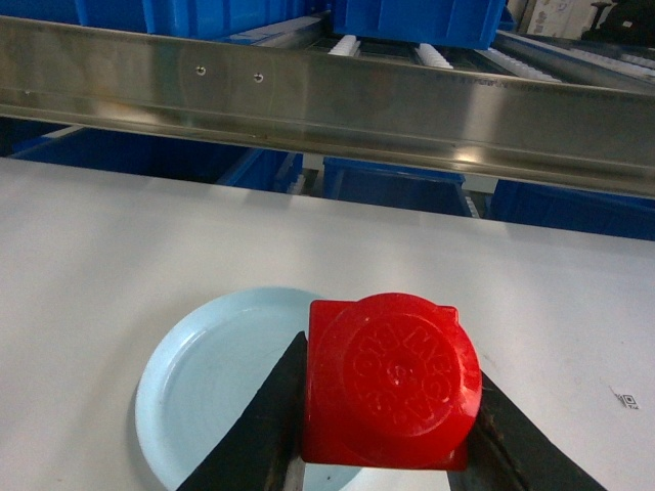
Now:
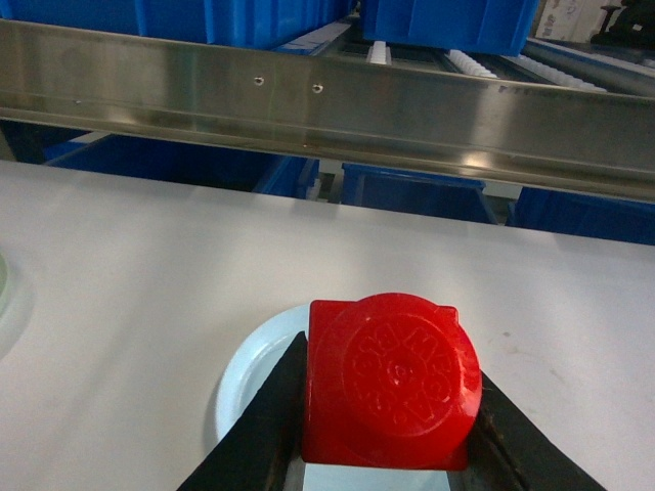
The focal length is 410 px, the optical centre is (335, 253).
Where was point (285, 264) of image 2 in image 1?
[230, 253]
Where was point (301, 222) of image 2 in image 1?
[253, 212]
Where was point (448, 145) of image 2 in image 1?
[391, 135]
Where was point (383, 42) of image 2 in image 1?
[353, 36]
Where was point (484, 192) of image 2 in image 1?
[463, 187]
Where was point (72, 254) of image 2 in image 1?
[18, 243]
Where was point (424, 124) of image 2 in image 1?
[365, 113]
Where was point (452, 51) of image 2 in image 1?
[422, 45]
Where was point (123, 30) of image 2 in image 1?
[63, 19]
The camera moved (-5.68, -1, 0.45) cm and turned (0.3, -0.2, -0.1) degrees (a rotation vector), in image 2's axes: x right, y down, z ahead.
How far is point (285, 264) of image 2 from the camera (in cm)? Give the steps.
Match in image 1: (230, 253)
Lens distortion: small
Without the rotation = (230, 253) rotated by (-0.3, 0.2, 0.1) degrees = (232, 255)
Shift in x = 232 - 285 = -53 px
Pixels from centre = 232 - 335 = -103 px
Depth = (focal length * move right - pixels from centre * move ahead) / shift = (410 * (-5.68) - (-103) * 0.45) / (-53) = (-2328.8 - (-46.35)) / (-53) = -2282.45 / (-53) = 43.1 cm
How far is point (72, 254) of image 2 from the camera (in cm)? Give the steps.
Match in image 1: (18, 243)
Lens distortion: small
Without the rotation = (18, 243) rotated by (-0.3, 0.2, 0.1) degrees = (20, 245)
Shift in x = 20 - 72 = -52 px
Pixels from centre = 20 - 335 = -315 px
Depth = (focal length * move right - pixels from centre * move ahead) / shift = (410 * (-5.68) - (-315) * 0.45) / (-52) = (-2328.8 - (-141.75)) / (-52) = -2187.05 / (-52) = 42.1 cm
